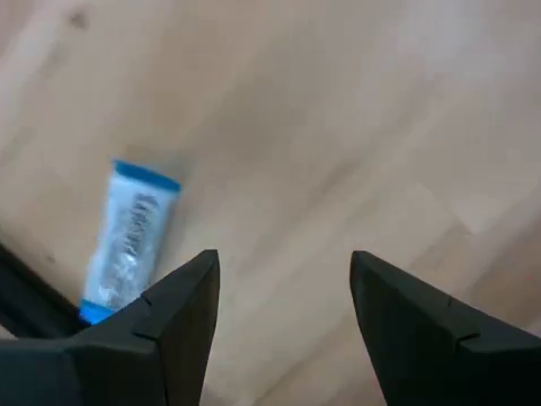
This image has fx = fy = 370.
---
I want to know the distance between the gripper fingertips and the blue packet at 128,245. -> 9.4 centimetres
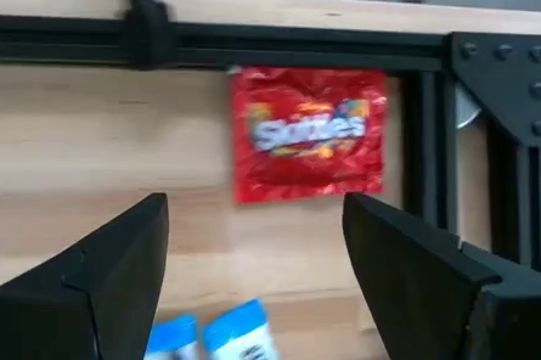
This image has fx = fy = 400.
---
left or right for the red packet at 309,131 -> right
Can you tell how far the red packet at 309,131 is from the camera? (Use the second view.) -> 21.3 centimetres
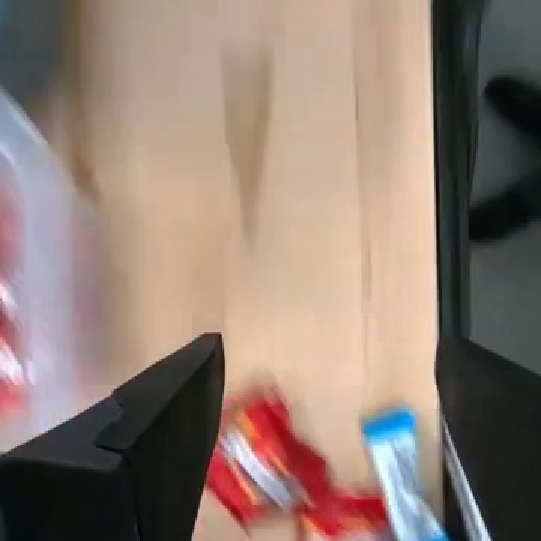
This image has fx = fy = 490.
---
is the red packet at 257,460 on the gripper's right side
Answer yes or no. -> no
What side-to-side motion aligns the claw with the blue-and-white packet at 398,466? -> 6.1 centimetres to the right
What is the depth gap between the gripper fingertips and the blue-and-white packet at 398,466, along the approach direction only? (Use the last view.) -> 16.3 centimetres
